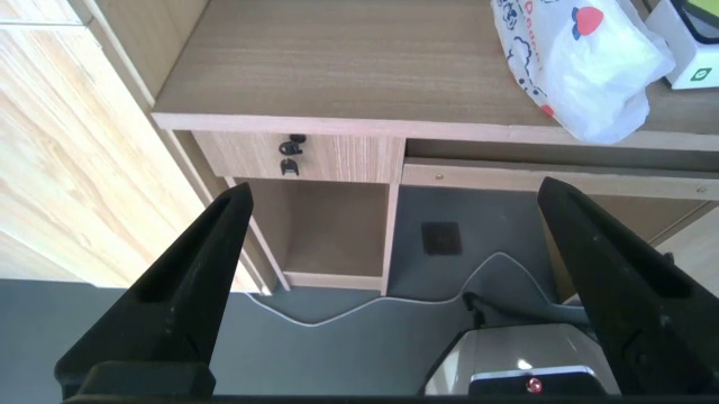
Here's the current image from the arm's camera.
i need the depth for point (x=210, y=31)
I need it in inches. Round it. Spell it out.
Twenty-two inches.
From the camera, how far is point (x=638, y=113) in inches? Round it. Spell it out.
Sixteen inches.
Checking: how far is point (x=211, y=145) from my camera right now in inches? Round it. Spell it out.
Twenty-one inches.
Relative to the camera, is point (x=437, y=273) nearer than point (x=401, y=79)? Yes or no?
No.
Depth reading at point (x=579, y=231) in inches? Round it. Spell it out.
Four inches.
Between point (x=35, y=64) and point (x=579, y=231), what's the distance in inches? Round it. Spell it out.
Twenty-two inches.
How far away does point (x=35, y=64) sit from the point where this was shot in inches? Round it. Spell it out.
Sixteen inches.
Point (x=401, y=79) and point (x=210, y=31): distance in inches? Round it. Spell it out.
Twelve inches.
